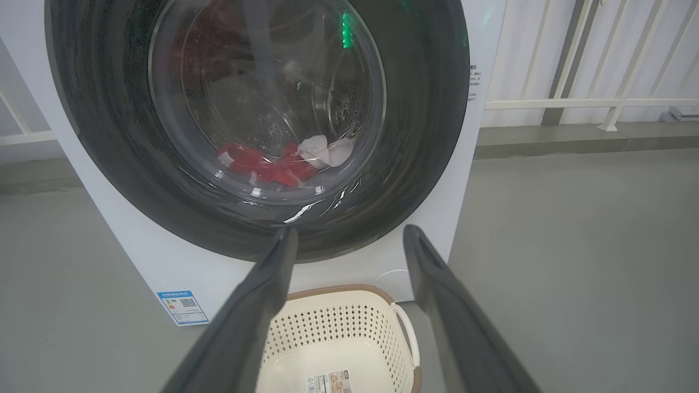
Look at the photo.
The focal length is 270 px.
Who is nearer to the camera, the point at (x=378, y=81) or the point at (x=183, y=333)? the point at (x=378, y=81)
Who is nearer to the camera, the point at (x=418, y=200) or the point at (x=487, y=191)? the point at (x=418, y=200)
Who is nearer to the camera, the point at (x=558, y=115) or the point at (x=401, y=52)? the point at (x=401, y=52)
